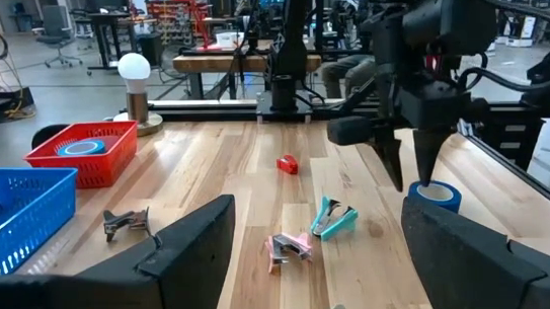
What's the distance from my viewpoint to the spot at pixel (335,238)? 36.8 centimetres
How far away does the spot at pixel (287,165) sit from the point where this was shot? 52.0 centimetres
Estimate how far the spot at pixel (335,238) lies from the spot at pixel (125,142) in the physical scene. 36.8 centimetres
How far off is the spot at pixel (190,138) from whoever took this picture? 66.9 centimetres
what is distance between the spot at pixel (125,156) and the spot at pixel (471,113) 50.2 centimetres
